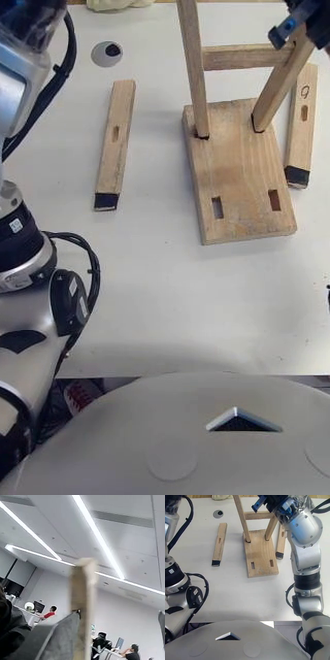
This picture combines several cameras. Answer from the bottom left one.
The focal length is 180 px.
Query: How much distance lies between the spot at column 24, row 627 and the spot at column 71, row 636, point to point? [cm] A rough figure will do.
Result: 94 cm.
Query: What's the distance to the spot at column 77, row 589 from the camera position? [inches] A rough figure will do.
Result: 4 in.
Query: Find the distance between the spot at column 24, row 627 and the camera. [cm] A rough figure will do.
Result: 96 cm.
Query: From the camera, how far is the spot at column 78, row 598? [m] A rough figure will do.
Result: 0.11 m.
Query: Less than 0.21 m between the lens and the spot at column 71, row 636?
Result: Yes.
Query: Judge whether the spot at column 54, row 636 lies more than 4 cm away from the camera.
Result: Yes.
